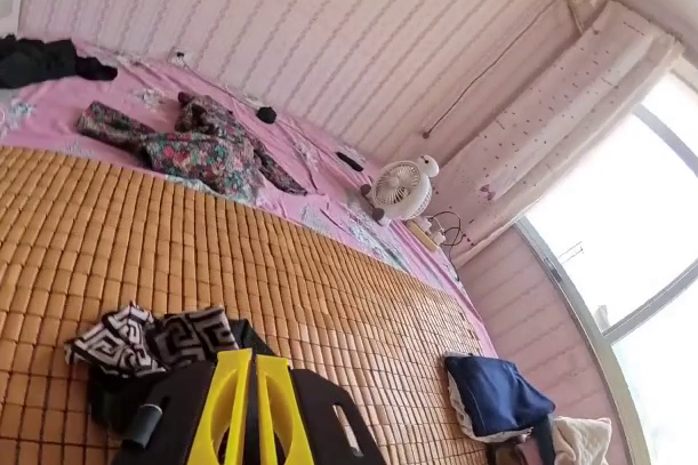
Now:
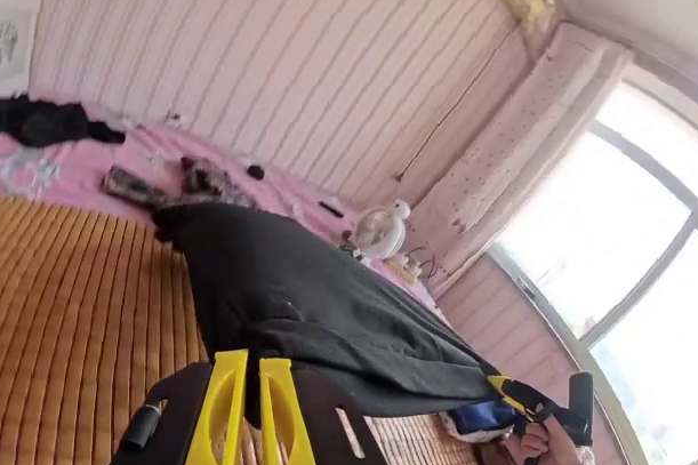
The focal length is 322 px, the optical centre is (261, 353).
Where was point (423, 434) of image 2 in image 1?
[434, 432]
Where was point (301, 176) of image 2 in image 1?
[318, 123]
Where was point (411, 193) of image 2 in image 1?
[440, 151]
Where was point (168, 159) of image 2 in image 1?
[164, 96]
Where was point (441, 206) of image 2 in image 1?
[470, 169]
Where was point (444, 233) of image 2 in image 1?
[472, 199]
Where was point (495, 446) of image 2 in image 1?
[510, 449]
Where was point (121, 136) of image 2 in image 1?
[112, 72]
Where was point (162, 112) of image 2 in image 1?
[165, 49]
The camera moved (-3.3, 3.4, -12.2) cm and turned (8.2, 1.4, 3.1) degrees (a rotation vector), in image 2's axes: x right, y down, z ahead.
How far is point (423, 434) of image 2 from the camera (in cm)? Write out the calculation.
Match in image 1: (434, 432)
Lens distortion: too large to triangulate
Estimated depth ≈ 71.0 cm
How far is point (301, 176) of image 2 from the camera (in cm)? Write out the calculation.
Match in image 1: (318, 123)
Lens distortion: too large to triangulate
Estimated depth ≈ 180.0 cm
